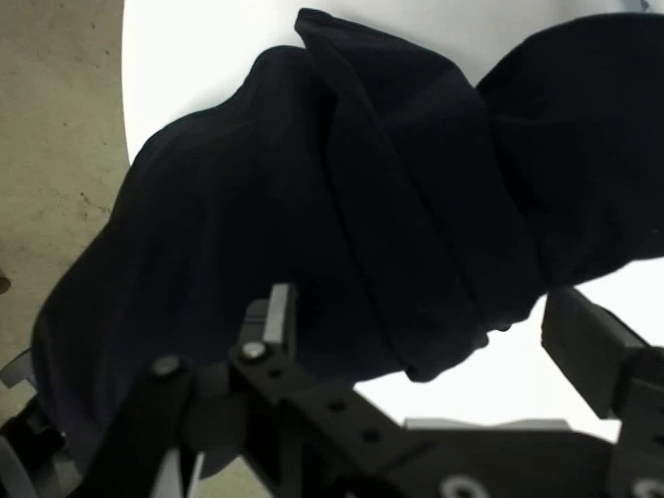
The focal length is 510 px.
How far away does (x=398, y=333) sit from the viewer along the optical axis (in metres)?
0.159

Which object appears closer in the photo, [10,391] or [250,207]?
[250,207]

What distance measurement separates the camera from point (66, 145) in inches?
50.54

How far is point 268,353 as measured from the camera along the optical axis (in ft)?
0.380

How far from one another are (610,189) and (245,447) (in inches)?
4.82

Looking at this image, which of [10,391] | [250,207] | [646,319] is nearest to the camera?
[250,207]

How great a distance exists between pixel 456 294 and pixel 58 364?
5.76 inches

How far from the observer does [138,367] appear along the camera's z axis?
18.1cm

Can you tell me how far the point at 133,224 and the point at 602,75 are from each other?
0.573ft

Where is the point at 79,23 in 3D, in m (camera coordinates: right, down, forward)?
(-0.588, -0.525, 1.174)

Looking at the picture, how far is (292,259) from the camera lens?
0.173 m

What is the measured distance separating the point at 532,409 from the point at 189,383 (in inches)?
14.32

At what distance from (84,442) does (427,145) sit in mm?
161

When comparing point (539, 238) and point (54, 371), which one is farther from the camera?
point (54, 371)

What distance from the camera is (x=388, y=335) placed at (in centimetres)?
16.0

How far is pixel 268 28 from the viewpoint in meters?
0.357

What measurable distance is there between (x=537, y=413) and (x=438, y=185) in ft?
1.009

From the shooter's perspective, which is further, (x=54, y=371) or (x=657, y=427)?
(x=54, y=371)

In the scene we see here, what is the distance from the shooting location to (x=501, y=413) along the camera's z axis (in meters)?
0.404

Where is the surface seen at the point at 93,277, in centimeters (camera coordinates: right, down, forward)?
(-9.6, 1.1, 20.3)

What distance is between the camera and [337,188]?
0.171 metres

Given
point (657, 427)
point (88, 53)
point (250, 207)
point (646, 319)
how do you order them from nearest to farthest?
point (657, 427) < point (250, 207) < point (646, 319) < point (88, 53)

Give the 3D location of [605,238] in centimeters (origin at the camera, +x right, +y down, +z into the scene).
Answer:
(8.0, -0.3, 15.0)
